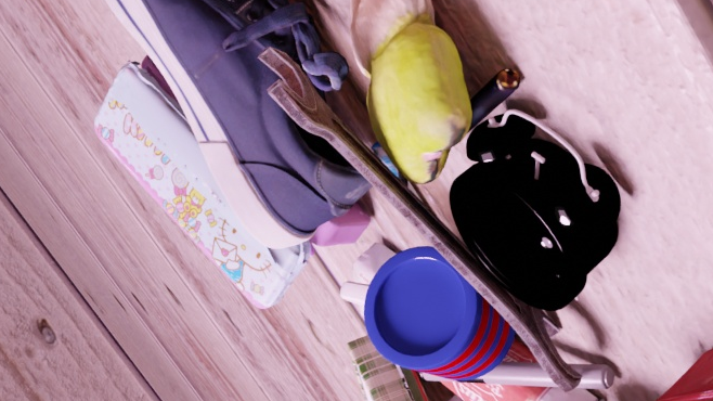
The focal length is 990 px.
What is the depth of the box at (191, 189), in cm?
75.7
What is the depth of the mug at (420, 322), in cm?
63.6
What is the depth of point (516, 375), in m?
0.642
